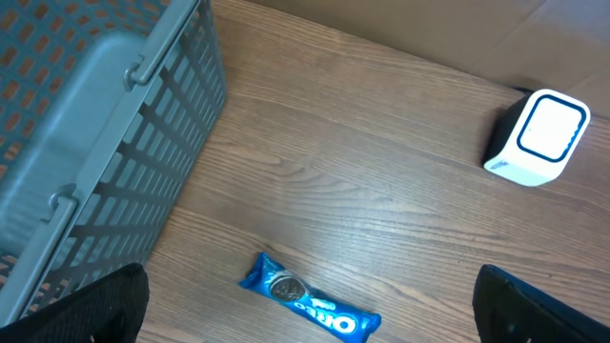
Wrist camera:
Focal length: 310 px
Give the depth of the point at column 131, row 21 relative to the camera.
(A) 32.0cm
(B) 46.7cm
B

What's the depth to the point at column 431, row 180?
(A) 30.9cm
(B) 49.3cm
B

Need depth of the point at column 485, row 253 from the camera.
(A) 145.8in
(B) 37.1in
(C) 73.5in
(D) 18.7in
D

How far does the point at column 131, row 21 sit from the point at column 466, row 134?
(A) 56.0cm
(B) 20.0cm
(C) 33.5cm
A

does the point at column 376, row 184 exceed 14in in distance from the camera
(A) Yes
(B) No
A

